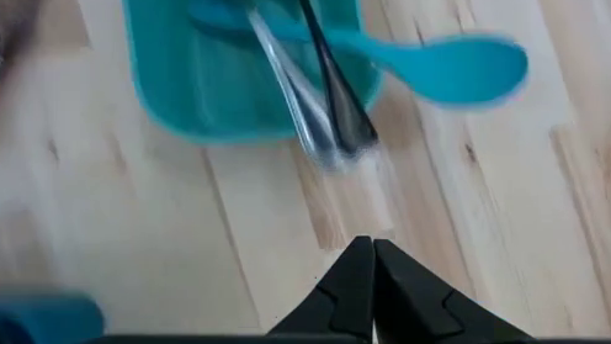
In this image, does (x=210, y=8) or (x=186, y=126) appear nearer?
(x=186, y=126)

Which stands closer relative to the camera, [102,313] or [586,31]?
[102,313]

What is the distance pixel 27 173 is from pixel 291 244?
14.5 cm

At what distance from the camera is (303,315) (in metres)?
0.06

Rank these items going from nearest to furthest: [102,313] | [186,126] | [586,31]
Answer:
[186,126]
[102,313]
[586,31]

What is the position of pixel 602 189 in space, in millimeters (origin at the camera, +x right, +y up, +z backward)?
(185, -11, -233)

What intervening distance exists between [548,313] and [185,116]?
23.3 centimetres

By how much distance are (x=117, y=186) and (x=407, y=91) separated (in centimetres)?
17.1

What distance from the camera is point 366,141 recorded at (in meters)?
0.16

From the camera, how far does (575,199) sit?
0.760 feet

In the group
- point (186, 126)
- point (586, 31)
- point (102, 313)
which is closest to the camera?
point (186, 126)

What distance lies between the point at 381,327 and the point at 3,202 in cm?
22.2

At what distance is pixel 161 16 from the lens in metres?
0.20

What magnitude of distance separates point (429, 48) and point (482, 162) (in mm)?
86

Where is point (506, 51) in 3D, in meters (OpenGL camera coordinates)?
(0.084, 0.050, -0.162)

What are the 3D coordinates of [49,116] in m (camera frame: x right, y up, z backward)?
(-0.137, 0.029, -0.225)

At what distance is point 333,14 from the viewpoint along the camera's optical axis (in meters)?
0.23

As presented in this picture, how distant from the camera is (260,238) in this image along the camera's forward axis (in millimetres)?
223

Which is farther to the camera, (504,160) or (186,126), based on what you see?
(504,160)

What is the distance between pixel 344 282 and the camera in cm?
7.4

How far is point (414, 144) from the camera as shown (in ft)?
0.76

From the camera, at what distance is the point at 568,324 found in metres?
0.23

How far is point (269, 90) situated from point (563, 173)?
18.4 centimetres
